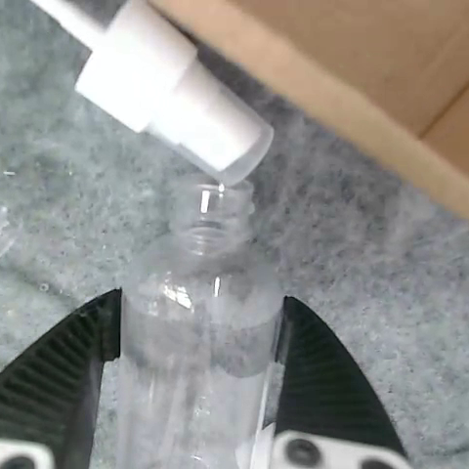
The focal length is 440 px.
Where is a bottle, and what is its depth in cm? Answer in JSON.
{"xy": [203, 300], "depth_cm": 11.5}
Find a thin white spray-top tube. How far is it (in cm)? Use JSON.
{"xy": [145, 73], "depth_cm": 8.9}
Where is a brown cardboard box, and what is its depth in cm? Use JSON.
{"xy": [381, 70], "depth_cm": 10.3}
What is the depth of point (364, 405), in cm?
8.8
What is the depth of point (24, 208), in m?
0.122
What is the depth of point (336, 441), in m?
0.078
